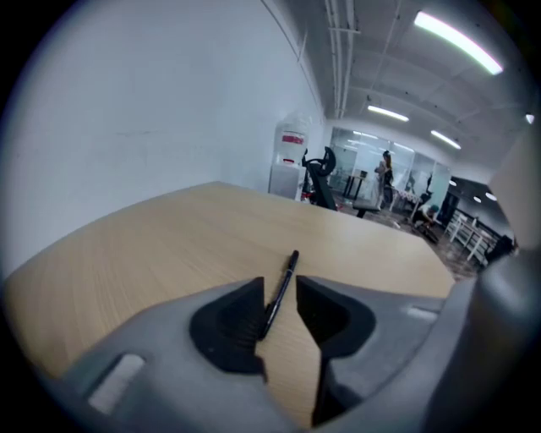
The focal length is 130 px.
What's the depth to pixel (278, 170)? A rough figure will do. 4 ft.
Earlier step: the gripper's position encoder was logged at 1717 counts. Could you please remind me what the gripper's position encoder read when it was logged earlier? 1717 counts
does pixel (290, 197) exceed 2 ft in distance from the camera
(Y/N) Y.
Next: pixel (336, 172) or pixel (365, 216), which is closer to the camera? Pixel (365, 216).
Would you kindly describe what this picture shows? A gripper reaches over a light wooden table with a dark pen-like object on it, in a large room with white walls, bright ceiling lights and people in the background.
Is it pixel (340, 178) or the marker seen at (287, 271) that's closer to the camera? The marker seen at (287, 271).
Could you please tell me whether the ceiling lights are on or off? Switched on
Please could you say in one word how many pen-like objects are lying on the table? One
